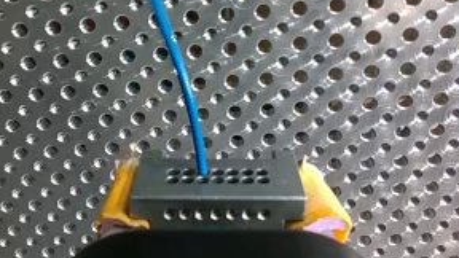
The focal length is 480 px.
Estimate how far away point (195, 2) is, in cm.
26.7
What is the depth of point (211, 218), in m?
0.112
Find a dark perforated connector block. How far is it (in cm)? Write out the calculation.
Position in the image: (249, 196)
Endpoints: (133, 190), (303, 190)
Size in pixels = 303 − 133 = 170 px
Real size ≈ 4.0 cm
Depth = focal length × real size ÷ size in pixels = 480 × 4.0 ÷ 170 = 11.3 cm
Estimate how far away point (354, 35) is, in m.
0.269
